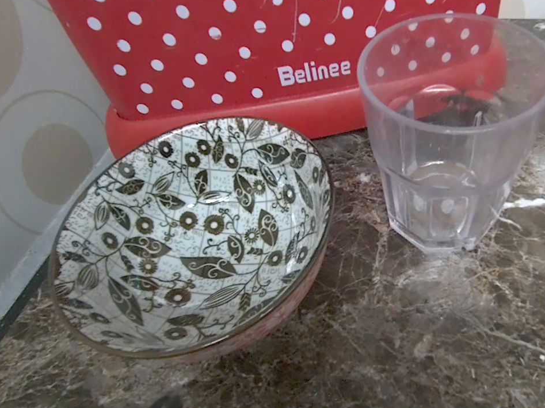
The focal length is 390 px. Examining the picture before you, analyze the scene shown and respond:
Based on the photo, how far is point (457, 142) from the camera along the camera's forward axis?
0.436 feet

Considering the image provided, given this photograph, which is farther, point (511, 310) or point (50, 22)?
point (50, 22)

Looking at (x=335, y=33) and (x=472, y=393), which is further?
(x=335, y=33)

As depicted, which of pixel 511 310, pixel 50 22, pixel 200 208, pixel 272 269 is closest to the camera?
pixel 511 310

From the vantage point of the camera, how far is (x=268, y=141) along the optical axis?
210mm

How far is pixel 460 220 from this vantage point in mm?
172

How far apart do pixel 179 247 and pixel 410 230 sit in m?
0.123

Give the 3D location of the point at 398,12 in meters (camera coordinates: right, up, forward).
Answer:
(0.071, 0.102, 0.207)

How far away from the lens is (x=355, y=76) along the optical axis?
0.761ft

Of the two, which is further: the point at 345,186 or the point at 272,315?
the point at 345,186

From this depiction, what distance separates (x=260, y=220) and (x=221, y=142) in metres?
0.045

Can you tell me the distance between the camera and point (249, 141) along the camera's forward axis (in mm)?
216

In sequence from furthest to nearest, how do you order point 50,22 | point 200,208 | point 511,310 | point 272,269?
point 50,22, point 200,208, point 272,269, point 511,310

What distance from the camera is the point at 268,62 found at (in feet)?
0.756

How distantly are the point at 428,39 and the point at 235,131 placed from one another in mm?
110

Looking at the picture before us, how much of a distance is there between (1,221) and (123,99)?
131 millimetres

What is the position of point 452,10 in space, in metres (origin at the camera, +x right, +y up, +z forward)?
(0.104, 0.107, 0.206)

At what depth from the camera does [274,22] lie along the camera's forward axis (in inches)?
8.46

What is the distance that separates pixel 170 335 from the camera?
18.8 centimetres

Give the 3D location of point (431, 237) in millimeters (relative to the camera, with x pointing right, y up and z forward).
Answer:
(82, -17, 187)

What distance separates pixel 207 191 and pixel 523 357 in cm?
18.1

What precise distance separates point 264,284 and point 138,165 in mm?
84

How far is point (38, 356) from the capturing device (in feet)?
0.754
